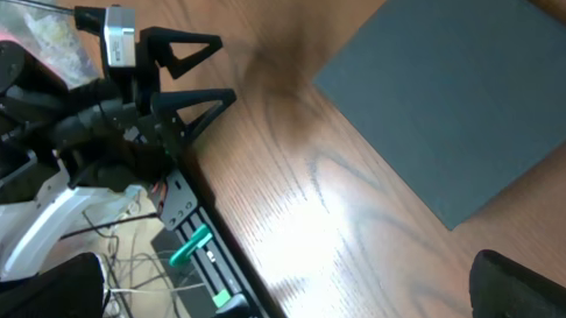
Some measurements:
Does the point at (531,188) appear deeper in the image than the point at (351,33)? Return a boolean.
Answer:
False
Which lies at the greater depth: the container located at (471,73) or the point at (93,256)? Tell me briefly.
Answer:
The more distant is the container located at (471,73).
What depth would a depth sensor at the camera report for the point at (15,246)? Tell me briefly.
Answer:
The depth is 45.5cm.
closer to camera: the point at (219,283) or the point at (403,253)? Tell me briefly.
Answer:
Going with the point at (403,253).
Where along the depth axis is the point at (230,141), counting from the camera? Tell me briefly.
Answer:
54.5cm, roughly.
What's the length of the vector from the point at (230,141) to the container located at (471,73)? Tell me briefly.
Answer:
About 32.7cm.
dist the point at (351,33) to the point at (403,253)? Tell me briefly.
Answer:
Approximately 27.4cm.
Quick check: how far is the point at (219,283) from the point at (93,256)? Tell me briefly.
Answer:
I get 44.6cm.
